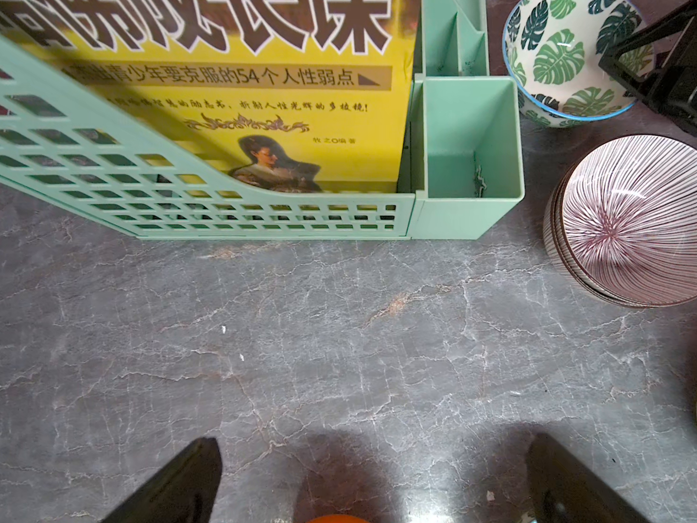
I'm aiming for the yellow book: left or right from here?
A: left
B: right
A
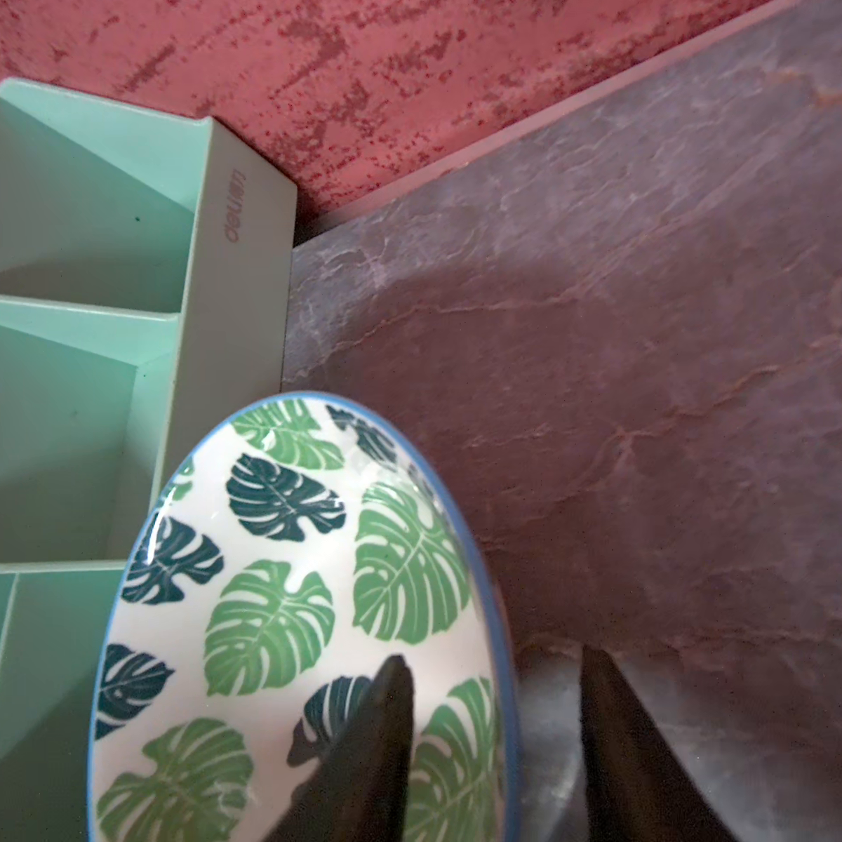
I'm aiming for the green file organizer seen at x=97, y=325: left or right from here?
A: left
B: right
A
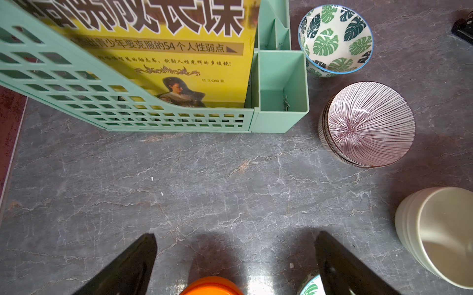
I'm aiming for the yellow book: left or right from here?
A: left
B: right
A
